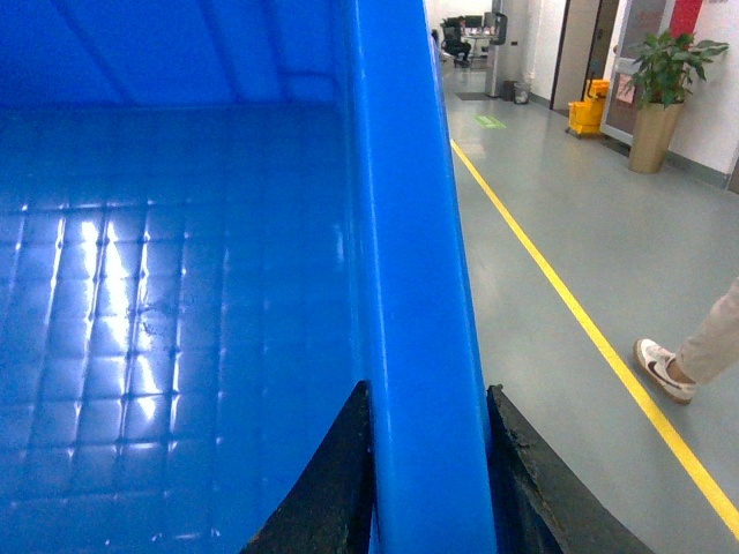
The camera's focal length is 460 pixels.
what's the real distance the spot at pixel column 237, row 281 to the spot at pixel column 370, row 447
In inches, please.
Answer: ~7.0 inches
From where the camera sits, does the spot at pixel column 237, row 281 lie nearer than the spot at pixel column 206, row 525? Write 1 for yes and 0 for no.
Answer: 0
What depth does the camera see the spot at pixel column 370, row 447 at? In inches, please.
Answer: ~2.9 inches
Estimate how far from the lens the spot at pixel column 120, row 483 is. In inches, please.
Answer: ~8.0 inches
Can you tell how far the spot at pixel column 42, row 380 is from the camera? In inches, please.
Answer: ~8.7 inches
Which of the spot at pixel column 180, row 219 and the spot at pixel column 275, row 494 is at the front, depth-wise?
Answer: the spot at pixel column 275, row 494
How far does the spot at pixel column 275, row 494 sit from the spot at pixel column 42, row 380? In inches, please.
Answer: ~5.0 inches
